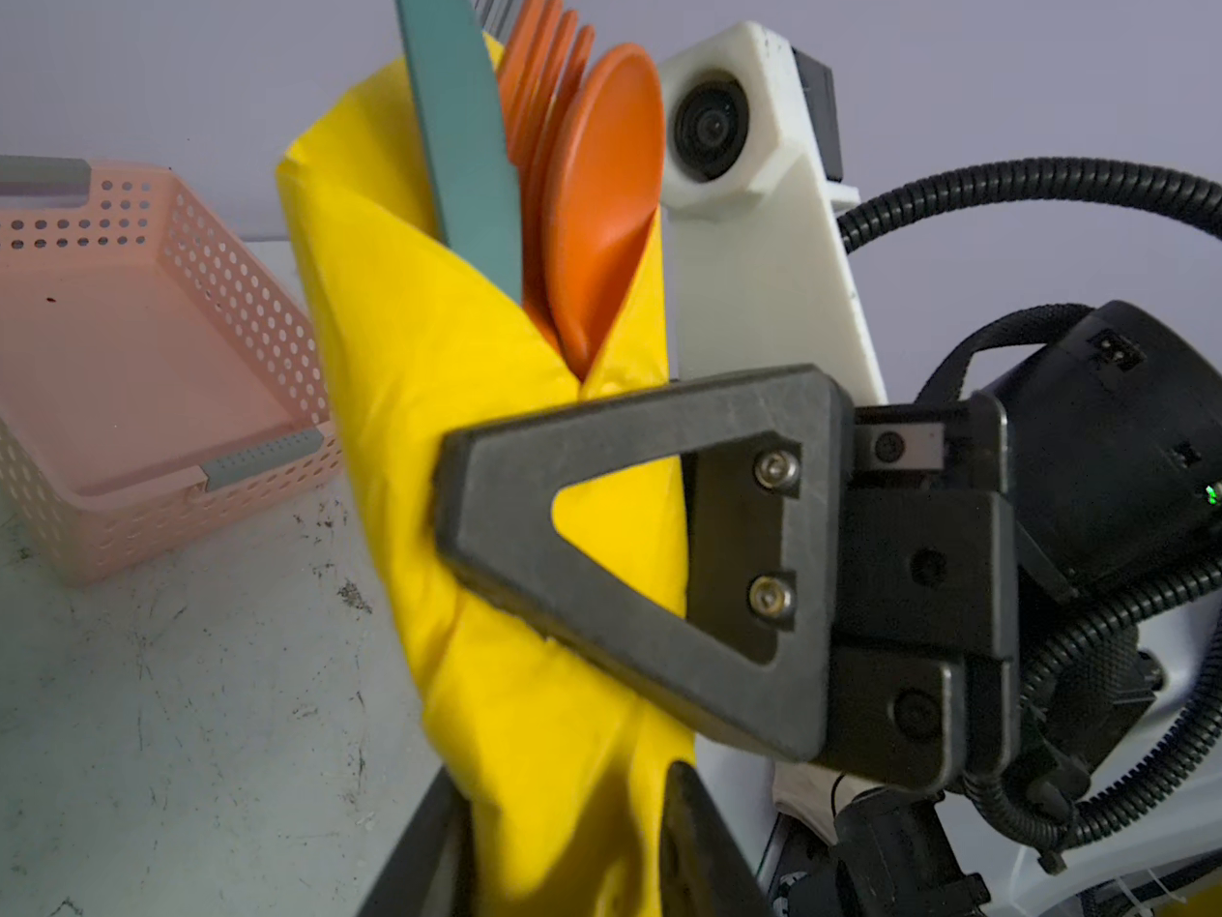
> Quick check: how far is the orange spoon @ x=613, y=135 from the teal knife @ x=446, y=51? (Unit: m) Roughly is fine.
0.03 m
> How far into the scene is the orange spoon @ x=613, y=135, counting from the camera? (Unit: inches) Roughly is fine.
4 in
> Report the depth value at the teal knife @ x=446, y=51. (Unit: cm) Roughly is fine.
9 cm
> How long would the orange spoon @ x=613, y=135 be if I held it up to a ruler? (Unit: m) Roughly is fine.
0.04 m
